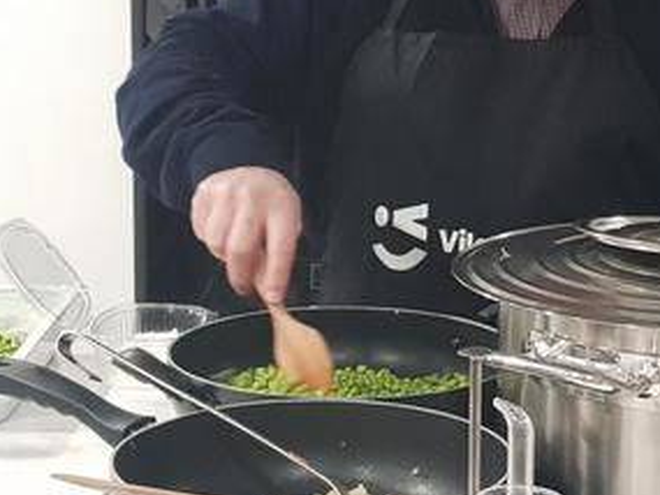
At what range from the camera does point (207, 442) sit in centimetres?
124

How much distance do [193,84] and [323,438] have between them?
1.98 feet

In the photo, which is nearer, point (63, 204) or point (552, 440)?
point (552, 440)

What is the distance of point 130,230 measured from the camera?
119 inches

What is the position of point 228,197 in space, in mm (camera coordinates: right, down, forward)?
(-87, -43, 1429)

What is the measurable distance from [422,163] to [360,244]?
0.12m

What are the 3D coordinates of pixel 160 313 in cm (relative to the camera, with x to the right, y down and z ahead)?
(-17, 6, 164)

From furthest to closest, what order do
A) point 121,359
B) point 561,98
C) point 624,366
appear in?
point 561,98
point 121,359
point 624,366

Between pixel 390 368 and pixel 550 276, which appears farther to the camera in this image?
pixel 390 368

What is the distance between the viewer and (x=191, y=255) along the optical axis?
113 inches

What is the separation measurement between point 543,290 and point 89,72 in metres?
1.92

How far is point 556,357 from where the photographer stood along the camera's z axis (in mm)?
1090

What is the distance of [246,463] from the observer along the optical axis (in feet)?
4.10

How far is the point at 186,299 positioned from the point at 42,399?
1.58 meters

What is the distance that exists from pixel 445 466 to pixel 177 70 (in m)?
0.69

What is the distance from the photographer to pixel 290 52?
6.30ft

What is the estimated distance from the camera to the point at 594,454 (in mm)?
1138

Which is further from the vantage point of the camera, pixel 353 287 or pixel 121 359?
pixel 353 287

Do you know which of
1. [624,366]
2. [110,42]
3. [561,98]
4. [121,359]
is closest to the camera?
[624,366]

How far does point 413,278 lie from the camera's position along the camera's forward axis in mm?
1822

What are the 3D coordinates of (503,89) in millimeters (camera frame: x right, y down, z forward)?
(190, -174, 1801)

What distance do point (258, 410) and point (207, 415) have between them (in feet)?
0.12

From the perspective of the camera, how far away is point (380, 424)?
4.10ft
